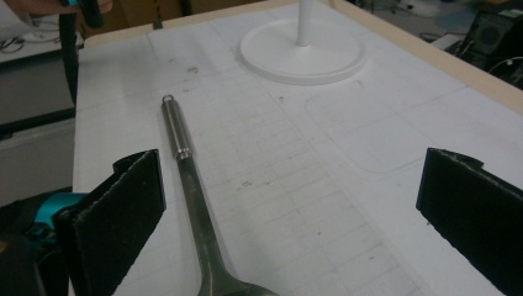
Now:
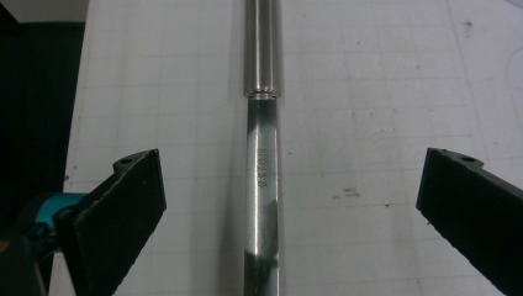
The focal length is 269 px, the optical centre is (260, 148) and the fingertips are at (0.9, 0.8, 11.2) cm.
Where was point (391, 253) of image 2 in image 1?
[278, 203]
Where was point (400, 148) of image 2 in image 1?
[266, 156]
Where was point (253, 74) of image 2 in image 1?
[175, 144]
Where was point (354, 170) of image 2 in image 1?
[245, 173]
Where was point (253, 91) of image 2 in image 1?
[178, 153]
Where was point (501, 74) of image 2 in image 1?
[303, 111]
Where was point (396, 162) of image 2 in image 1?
[266, 162]
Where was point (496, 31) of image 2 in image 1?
[295, 96]
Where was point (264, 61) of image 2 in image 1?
[179, 135]
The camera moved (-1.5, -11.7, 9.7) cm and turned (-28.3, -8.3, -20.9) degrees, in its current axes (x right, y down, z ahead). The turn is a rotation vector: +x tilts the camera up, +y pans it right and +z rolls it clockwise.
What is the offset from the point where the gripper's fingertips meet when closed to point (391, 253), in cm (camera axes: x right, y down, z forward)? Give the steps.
Same point in image 1: (278, 203)
Lens distortion: small
Corrected for the turn = (278, 203) rotated by (28.3, 8.3, 20.9) degrees = (322, 80)
Disparity in y = 80 − 253 = -173 px
Pixels from centre = 80 − 148 = -68 px
Depth = (focal length × move down − pixels from centre × move ahead) ÷ disparity = (269 × (-11.7) − (-68) × 9.7) ÷ (-173) = (-3147.3 − (-659.6)) ÷ (-173) = -2487.7 ÷ (-173) = 14.4 cm
Right of the camera = (x − centre x) × depth ÷ focal length = (391 − 260) × 14.4 ÷ 269 = 7.0 cm
Down from the camera = (y − centre y) × depth ÷ focal length = (253 − 148) × 14.4 ÷ 269 = 5.6 cm
From the fingertips = (right, down, depth) − fingertips = (7.0, 5.6, 14.4) − (0.9, 0.8, 11.2) = (6.1, 4.8, 3.2) cm
Would closing now pinch that exact spot? no
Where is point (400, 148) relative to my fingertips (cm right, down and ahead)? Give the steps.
Same point in image 1: (266, 156)
Lens distortion: small
Corrected for the turn = (266, 156) rotated by (28.3, 8.3, 20.9) degrees = (331, 25)
Disparity in y = 25 − 148 = -123 px
Pixels from centre = 25 − 148 = -123 px
Depth = (focal length × move down − pixels from centre × move ahead) ÷ disparity = (269 × (-11.7) − (-123) × 9.7) ÷ (-123) = (-3147.3 − (-1193.1)) ÷ (-123) = -1954.2 ÷ (-123) = 15.9 cm
Right of the camera = (x − centre x) × depth ÷ focal length = (400 − 260) × 15.9 ÷ 269 = 8.3 cm
Down from the camera = (y − centre y) × depth ÷ focal length = (148 − 148) × 15.9 ÷ 269 = 0.0 cm
From the fingertips = (right, down, depth) − fingertips = (8.3, 0.0, 15.9) − (0.9, 0.8, 11.2) = (7.4, -0.8, 4.7) cm
Would closing now pinch that exact spot? no
